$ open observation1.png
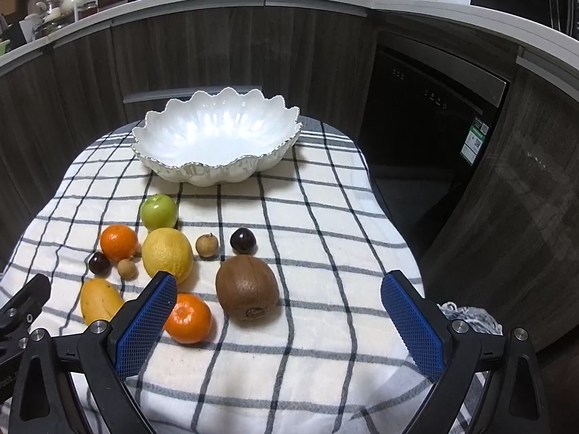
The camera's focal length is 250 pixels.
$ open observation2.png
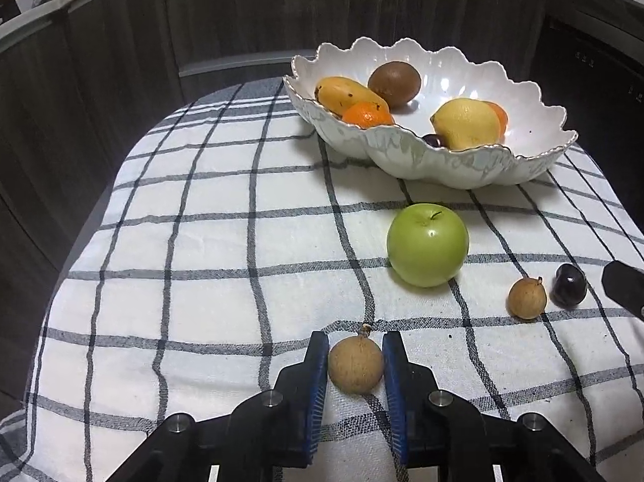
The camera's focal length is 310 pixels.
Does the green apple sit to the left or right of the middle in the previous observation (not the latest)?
left

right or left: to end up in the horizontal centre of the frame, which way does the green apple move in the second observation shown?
left

